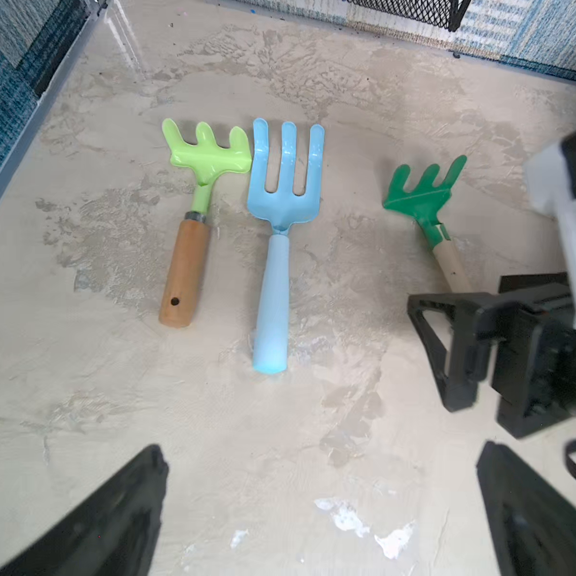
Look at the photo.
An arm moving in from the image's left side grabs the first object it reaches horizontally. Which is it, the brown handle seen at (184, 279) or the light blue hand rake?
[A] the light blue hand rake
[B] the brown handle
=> B
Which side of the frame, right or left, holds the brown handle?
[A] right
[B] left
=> B
